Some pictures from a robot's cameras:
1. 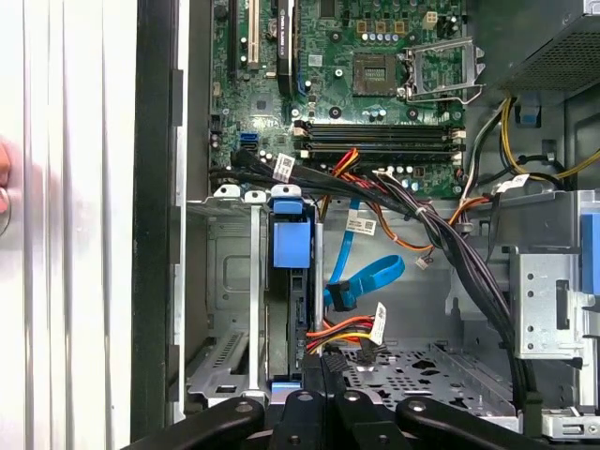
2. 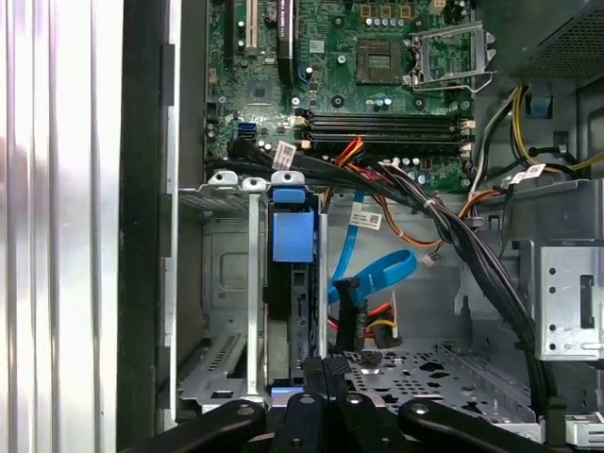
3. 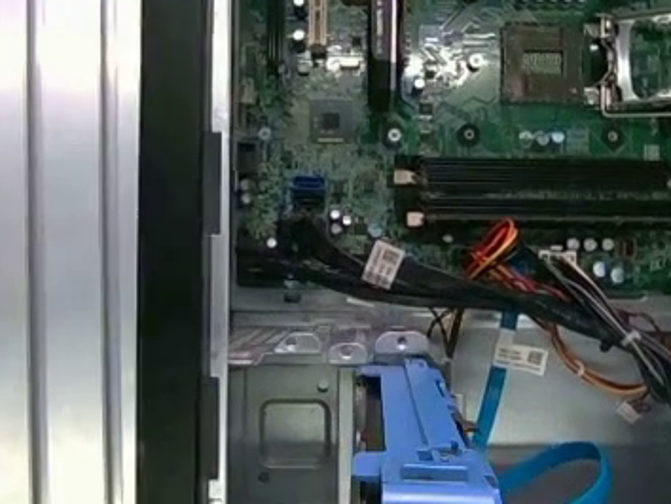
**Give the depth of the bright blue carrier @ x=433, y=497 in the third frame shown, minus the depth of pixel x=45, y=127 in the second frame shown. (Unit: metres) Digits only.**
-0.235

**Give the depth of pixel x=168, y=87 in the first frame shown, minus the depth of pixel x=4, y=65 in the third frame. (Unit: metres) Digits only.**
-0.210

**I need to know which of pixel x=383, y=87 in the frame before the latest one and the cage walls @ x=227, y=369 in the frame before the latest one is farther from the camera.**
pixel x=383, y=87 in the frame before the latest one

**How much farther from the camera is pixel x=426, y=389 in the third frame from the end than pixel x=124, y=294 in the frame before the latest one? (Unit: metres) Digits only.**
0.090

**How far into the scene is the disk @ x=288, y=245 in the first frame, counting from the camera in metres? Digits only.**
0.216

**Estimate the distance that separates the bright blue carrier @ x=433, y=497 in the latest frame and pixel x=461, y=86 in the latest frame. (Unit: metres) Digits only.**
0.302

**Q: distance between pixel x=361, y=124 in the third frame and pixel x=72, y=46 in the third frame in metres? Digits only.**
0.162

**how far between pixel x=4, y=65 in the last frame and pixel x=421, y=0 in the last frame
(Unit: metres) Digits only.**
0.225

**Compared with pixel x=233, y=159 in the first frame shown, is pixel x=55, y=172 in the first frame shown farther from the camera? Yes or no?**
yes

